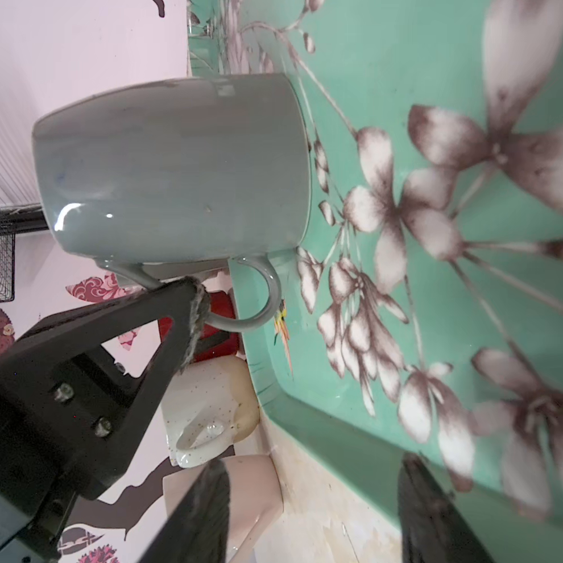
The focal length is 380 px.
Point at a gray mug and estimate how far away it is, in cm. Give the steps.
Position in the image: (173, 167)
Edge pixels: (46, 217), (310, 198)
Span in pixels = √((310 - 46)² + (217 - 198)²) = 265 px
Actual span ≈ 10.5 cm
Depth = focal length · actual span / span in pixels = 380 · 10.5 / 265 = 15.1 cm
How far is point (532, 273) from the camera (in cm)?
7.7
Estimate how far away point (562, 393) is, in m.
0.075
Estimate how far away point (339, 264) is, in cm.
16.2
